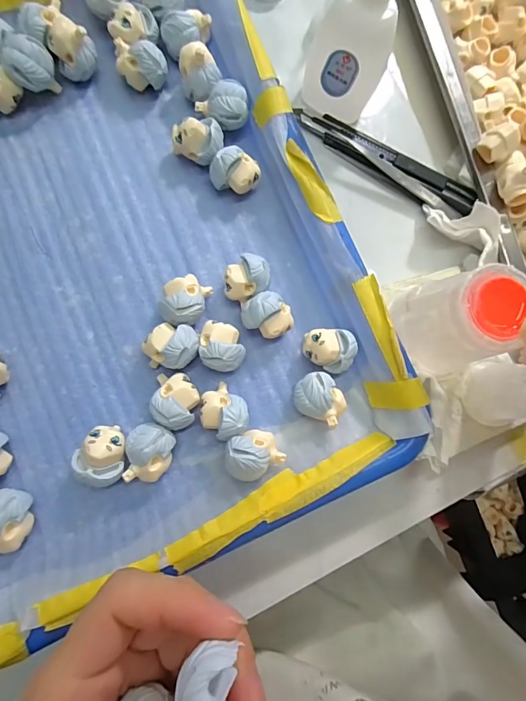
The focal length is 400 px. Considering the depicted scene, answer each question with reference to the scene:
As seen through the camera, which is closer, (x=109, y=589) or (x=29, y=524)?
(x=109, y=589)

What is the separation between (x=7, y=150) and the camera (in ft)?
0.737

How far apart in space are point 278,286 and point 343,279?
39 millimetres

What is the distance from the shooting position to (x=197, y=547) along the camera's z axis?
182 mm

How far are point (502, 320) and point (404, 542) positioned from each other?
262 millimetres

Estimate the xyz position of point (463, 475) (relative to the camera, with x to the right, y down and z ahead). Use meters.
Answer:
(0.119, 0.074, 0.236)

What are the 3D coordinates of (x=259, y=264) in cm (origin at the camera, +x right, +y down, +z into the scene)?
(-0.2, -4.5, 20.9)

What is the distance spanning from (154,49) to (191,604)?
274mm

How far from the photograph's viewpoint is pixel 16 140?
0.743 ft

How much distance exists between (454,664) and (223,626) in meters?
0.239

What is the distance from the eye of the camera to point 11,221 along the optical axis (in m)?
0.217

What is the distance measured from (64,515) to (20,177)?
185mm

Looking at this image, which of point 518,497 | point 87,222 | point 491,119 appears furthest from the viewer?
point 518,497

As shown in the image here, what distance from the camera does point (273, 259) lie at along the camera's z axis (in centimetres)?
23.5

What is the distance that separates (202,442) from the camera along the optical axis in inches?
8.53

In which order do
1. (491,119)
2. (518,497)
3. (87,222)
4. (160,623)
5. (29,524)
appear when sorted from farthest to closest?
(518,497) > (491,119) > (87,222) > (29,524) > (160,623)

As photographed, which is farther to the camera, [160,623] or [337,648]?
[337,648]

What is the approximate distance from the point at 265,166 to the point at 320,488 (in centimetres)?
18.7

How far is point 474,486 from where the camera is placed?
234 mm

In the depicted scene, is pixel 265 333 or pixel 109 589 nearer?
pixel 109 589

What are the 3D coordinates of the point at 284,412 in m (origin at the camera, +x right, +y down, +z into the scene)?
(0.012, 0.035, 0.223)

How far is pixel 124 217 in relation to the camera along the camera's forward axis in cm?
22.5

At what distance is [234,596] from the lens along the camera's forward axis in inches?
8.03
